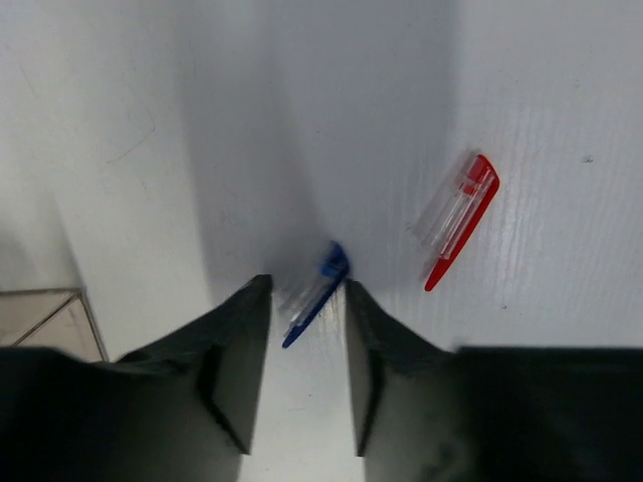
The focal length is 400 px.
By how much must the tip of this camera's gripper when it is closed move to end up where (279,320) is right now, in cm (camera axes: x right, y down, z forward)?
(-1.1, 1.4, 1.0)

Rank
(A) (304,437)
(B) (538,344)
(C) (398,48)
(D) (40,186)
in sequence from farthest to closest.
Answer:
(A) (304,437), (B) (538,344), (D) (40,186), (C) (398,48)

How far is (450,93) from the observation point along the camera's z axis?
4.89 inches

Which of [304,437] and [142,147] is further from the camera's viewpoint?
[304,437]

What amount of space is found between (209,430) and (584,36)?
0.478ft

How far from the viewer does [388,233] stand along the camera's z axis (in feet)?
0.470

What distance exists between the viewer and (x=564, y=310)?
0.154m

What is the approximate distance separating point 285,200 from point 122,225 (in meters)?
0.062

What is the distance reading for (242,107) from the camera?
0.128m

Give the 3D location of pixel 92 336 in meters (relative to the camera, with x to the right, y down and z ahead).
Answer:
(-0.096, 0.039, 0.164)

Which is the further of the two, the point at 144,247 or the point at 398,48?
the point at 144,247

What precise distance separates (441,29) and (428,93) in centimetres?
1.8

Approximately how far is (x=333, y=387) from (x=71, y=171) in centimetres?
13.3

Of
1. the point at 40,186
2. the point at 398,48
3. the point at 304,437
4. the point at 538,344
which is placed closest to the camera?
the point at 398,48

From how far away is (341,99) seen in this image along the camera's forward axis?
12.6cm

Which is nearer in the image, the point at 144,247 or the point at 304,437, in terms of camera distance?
the point at 144,247

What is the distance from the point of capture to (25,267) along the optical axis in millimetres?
154

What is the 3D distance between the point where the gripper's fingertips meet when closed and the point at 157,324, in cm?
6.5

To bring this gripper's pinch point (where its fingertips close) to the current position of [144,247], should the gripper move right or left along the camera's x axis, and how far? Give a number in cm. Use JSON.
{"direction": "left", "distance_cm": 6.1}

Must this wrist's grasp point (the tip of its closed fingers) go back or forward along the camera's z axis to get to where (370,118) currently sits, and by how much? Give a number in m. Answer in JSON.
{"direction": "back", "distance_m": 0.021}

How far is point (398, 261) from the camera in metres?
0.147

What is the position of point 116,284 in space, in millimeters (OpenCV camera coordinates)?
(-81, 16, 155)

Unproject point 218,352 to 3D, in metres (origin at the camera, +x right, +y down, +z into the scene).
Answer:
(-0.021, 0.022, 0.079)

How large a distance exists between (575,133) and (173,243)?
0.144 meters

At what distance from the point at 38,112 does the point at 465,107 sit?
0.462ft

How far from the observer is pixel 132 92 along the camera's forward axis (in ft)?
0.416

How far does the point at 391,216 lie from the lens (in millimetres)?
141
